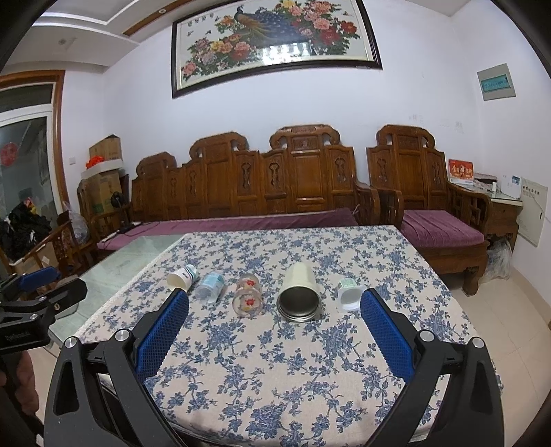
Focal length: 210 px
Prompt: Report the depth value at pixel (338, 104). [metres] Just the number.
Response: 1.34

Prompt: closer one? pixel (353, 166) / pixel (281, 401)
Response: pixel (281, 401)

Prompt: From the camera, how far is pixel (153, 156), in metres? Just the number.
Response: 1.74

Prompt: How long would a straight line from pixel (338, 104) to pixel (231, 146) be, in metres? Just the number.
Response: 0.90

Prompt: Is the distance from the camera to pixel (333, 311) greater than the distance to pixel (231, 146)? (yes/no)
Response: No

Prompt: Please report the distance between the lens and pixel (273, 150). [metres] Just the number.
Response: 1.52

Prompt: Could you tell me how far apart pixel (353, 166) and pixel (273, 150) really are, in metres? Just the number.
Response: 0.61

